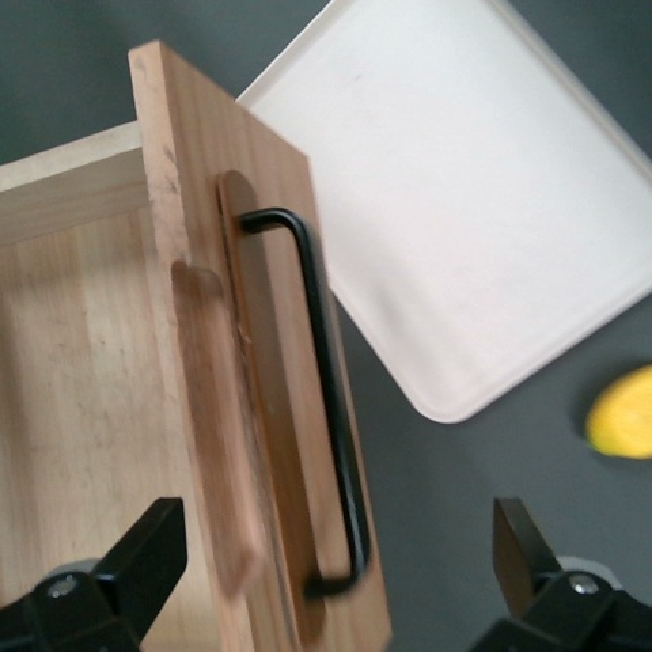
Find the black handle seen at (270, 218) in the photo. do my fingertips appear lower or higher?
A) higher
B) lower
B
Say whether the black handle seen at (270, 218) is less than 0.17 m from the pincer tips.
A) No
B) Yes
B
